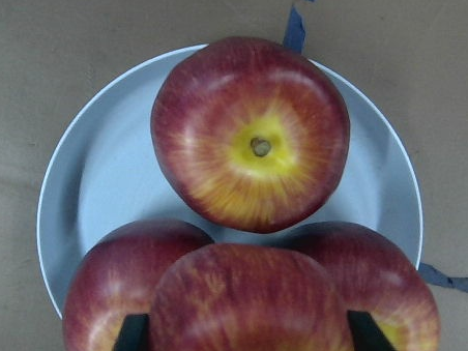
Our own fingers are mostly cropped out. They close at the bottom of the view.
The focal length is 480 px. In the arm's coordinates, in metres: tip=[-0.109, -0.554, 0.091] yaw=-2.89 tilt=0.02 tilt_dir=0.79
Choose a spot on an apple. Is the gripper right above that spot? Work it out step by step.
Apple: pixel (252, 120)
Going straight down, the gripper lands at: (247, 339)
Offset right in the image ≈ 0.002 m
Offset up in the image ≈ 0.073 m
Image right, in the arm's axes = (cos(yaw), sin(yaw)) = (cos(-2.89), sin(-2.89)) = (-0.969, -0.249)
Image up, in the arm's axes = (-sin(yaw), cos(yaw)) = (0.249, -0.969)
Move = offset right × image right + offset up × image up = 0.002 × (-0.969, -0.249) + 0.073 × (0.249, -0.969) = (0.016, -0.071) m
New position = tip + move = (-0.109, -0.554) + (0.016, -0.071) = (-0.093, -0.625) m
Distance to move = √(0.016² + (-0.071)²) = 0.073 m
Lined up (within 0.02 m)? 0.073 ≥ 0.02, so no
